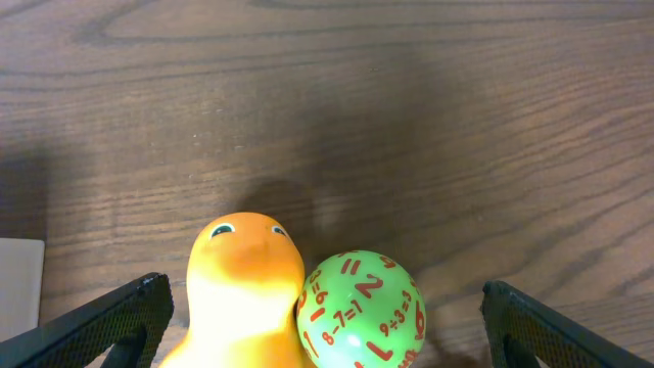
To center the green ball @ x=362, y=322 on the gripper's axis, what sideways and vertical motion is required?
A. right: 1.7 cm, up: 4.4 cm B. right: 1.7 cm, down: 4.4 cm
B. right: 1.7 cm, down: 4.4 cm
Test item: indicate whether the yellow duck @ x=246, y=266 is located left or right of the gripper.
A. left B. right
A. left
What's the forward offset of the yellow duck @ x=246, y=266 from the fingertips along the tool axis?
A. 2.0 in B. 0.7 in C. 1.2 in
A. 2.0 in
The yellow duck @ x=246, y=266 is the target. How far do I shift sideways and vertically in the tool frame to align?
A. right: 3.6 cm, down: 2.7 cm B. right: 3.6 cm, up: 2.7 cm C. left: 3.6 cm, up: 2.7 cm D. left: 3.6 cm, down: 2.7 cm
D. left: 3.6 cm, down: 2.7 cm
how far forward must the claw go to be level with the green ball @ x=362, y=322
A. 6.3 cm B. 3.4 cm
B. 3.4 cm
